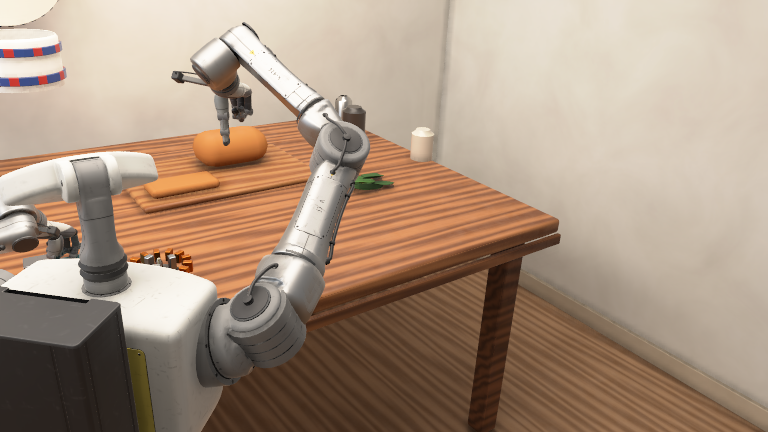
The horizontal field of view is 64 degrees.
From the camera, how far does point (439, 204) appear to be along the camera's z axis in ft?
6.650

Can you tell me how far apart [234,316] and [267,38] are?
2141 mm

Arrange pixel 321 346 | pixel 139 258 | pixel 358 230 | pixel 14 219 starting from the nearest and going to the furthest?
pixel 14 219
pixel 139 258
pixel 358 230
pixel 321 346

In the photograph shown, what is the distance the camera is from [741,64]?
2.202 m

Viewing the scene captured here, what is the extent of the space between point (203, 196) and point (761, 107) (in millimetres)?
1952

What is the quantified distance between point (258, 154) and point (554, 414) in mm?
1523

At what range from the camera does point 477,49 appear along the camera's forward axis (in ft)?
10.630

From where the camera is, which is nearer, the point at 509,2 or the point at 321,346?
the point at 321,346

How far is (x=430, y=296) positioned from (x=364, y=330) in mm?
465

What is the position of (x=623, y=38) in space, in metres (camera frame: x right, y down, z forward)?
(0.996, -0.738, 2.552)

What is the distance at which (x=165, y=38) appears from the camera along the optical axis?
2.534 meters

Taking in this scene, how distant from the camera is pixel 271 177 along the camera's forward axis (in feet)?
6.935

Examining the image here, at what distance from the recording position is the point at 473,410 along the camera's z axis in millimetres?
2293

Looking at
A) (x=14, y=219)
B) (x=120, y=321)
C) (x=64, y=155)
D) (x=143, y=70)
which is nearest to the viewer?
(x=120, y=321)

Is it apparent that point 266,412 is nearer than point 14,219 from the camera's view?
No

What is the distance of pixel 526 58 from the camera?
2.987 m

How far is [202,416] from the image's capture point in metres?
0.941

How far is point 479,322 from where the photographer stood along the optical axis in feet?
9.778

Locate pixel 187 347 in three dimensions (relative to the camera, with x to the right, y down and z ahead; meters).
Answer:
(-0.275, 0.184, 0.858)

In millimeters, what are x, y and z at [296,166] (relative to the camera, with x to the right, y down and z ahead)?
(-317, -180, 2225)

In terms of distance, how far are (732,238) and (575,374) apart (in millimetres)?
841

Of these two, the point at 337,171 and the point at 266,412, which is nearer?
the point at 337,171

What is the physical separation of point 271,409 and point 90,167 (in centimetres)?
174.0
